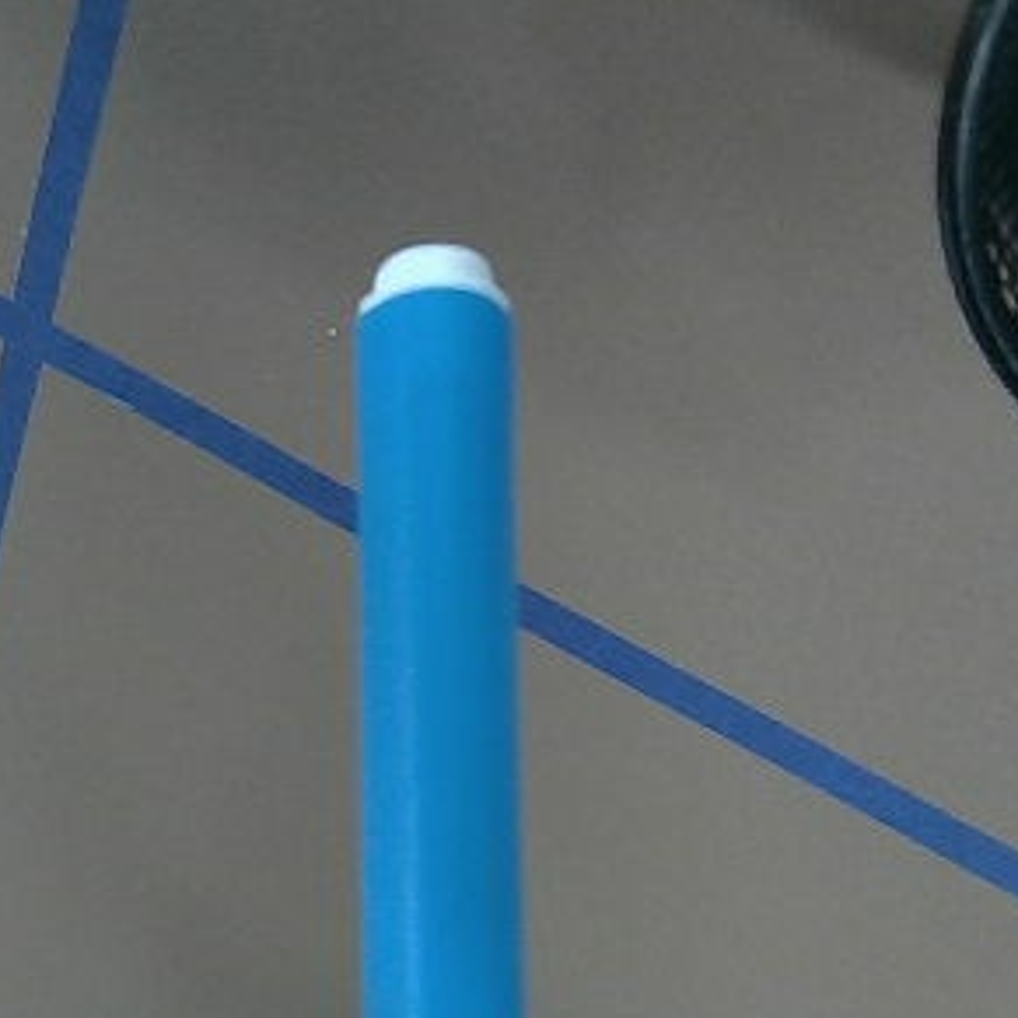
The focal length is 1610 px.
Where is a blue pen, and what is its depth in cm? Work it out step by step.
Pixel: (442, 942)
Edge pixels: (366, 905), (520, 903)
Size in the image = √((520 - 366)² + (905 - 903)²) = 154 px
Physical size ≈ 1.4 cm
Depth = focal length · physical size / size in the image = 1610 · 1.4 / 154 = 14.6 cm
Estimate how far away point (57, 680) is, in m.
0.42
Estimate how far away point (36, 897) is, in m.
0.47
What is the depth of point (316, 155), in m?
0.32
